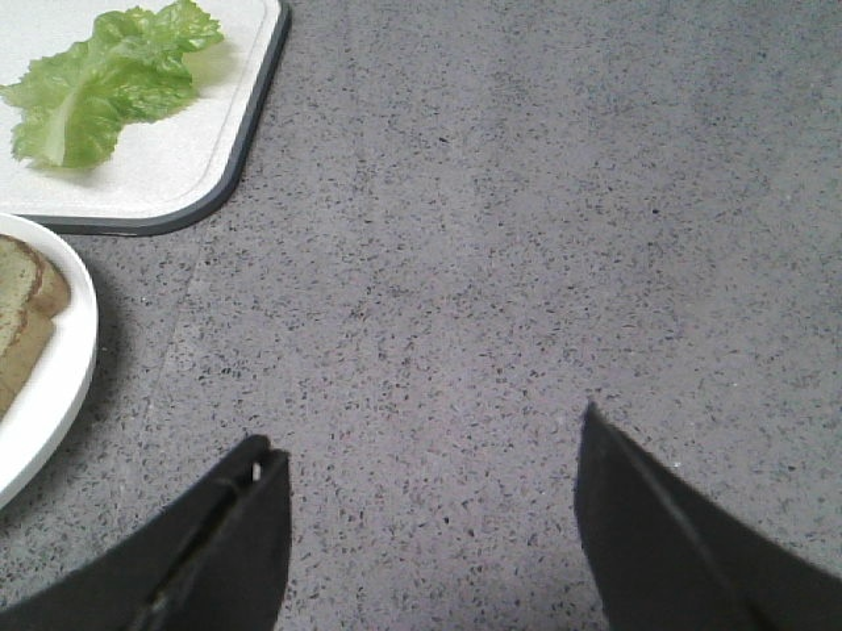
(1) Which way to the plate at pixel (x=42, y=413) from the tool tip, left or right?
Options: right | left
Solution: left
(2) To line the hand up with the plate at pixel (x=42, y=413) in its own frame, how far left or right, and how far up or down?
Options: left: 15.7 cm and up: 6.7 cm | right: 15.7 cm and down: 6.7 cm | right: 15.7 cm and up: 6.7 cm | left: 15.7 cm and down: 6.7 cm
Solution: left: 15.7 cm and down: 6.7 cm
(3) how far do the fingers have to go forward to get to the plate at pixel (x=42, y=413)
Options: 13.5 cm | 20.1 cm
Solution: 13.5 cm
